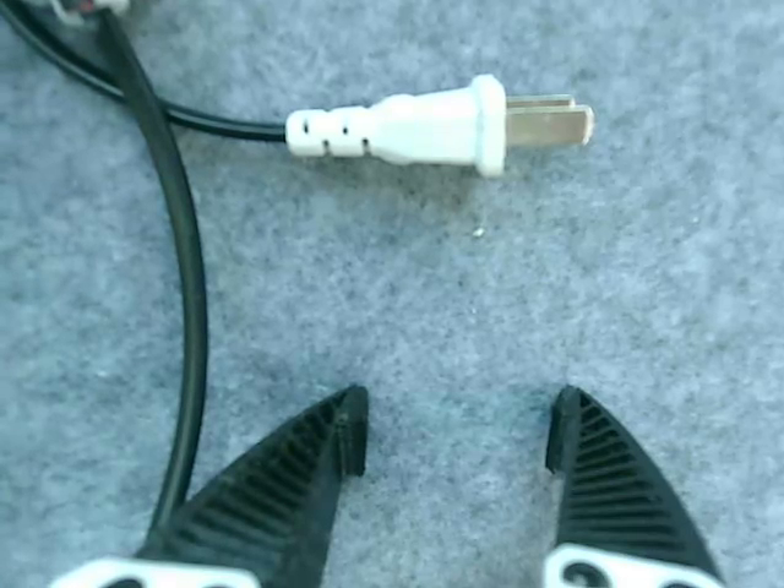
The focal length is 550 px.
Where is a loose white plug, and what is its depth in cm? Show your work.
Pixel: (417, 123)
Opposite edges: (331, 109), (590, 136)
Span in the image = √((590 − 331)² + (136 − 109)²) = 260 px
Physical span ≈ 5.2 cm
Depth = focal length × physical span / span in the image = 550 × 5.2 / 260 = 11.0 cm
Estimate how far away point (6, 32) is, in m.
0.12
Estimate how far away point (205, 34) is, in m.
0.12
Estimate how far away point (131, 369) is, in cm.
12.6
